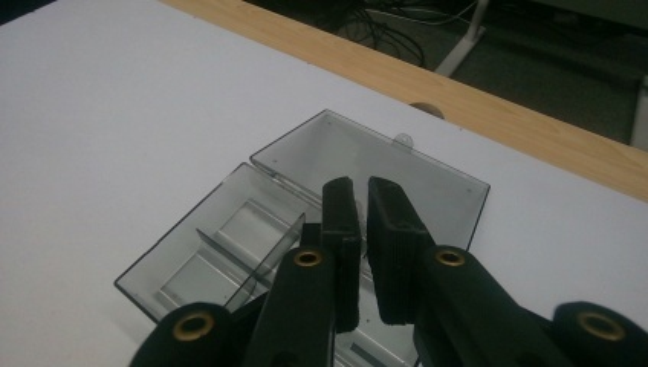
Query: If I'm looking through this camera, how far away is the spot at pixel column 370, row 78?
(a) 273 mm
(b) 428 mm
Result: (b)
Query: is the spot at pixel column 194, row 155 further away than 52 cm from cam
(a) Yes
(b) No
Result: (b)
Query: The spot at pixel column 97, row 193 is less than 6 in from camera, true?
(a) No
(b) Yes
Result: (a)
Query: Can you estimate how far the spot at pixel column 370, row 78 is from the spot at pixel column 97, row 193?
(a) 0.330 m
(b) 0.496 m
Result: (a)
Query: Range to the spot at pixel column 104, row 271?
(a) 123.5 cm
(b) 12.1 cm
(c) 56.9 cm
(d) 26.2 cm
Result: (d)
